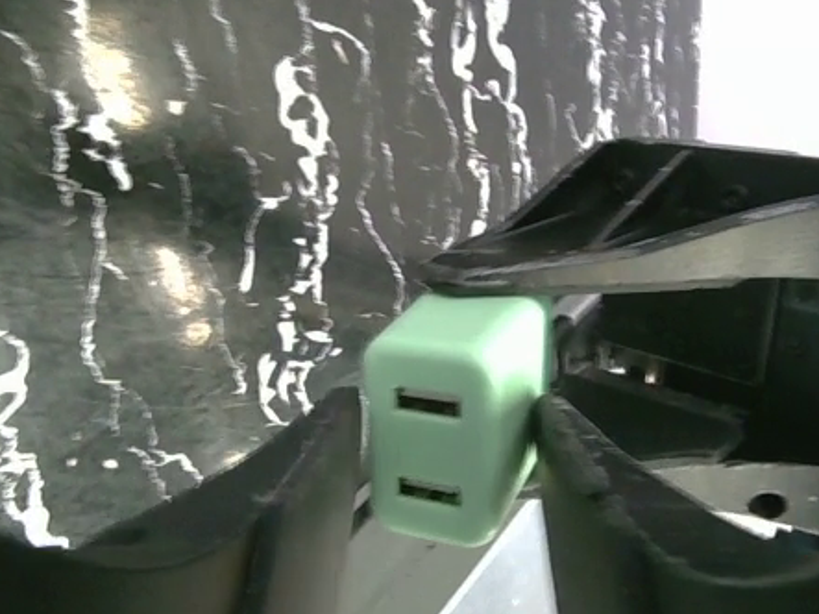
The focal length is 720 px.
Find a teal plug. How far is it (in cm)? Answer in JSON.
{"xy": [455, 372], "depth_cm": 12.2}
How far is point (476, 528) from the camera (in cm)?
13.1
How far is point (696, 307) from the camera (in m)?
0.195
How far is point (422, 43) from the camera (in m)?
0.372
